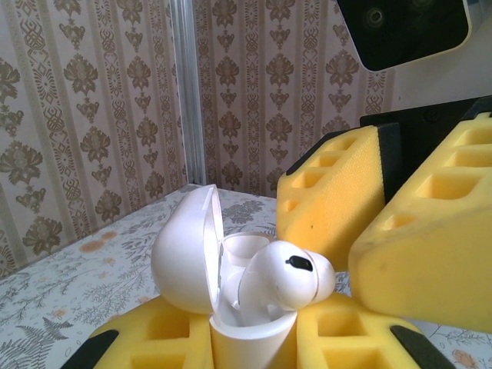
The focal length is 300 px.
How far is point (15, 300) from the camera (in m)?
0.416
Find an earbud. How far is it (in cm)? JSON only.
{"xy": [286, 277], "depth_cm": 6.7}
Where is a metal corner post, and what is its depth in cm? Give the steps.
Location: (183, 59)
Endpoints: (178, 93), (198, 91)
Apparent size = √((198 − 178)² + (93 − 91)²) = 20 px
Physical size ≈ 5.4 cm
Depth = focal length × physical size / apparent size = 300 × 5.4 / 20 = 81.0 cm
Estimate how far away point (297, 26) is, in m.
0.635
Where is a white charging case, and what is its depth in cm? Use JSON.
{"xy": [198, 265], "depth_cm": 6.8}
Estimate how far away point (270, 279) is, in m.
0.069
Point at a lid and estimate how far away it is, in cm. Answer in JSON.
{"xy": [187, 251], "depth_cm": 7.0}
